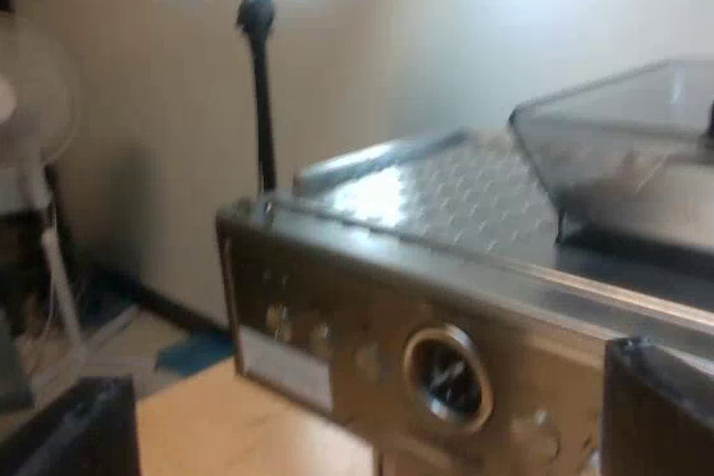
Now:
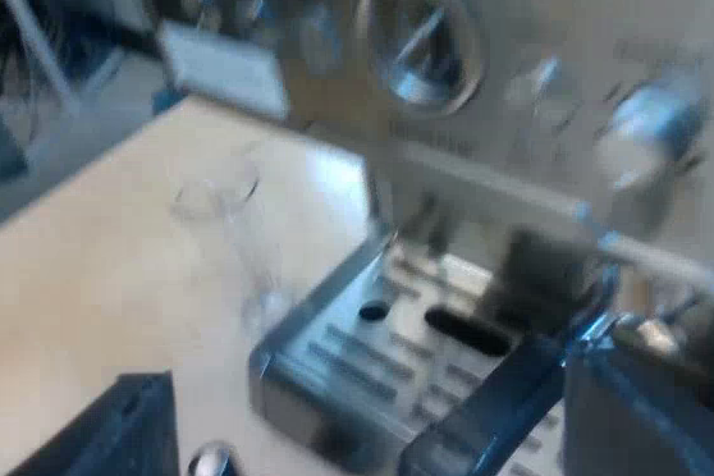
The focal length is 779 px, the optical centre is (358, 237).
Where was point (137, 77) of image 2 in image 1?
[147, 334]
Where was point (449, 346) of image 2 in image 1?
out of view
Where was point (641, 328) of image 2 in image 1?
out of view
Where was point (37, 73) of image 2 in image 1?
[54, 317]
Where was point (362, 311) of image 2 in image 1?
out of view
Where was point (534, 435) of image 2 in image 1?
out of view
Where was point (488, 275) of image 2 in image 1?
out of view
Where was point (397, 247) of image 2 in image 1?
out of view
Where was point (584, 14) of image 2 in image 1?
[567, 386]
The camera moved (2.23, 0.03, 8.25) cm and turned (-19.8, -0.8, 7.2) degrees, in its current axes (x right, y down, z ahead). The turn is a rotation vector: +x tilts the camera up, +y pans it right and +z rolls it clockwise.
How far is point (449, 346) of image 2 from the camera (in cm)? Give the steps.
Match in image 1: out of view, so can't triangulate
Estimated depth ≈ 43.9 cm
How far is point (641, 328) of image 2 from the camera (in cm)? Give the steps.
Match in image 1: out of view, so can't triangulate
Estimated depth ≈ 33.0 cm
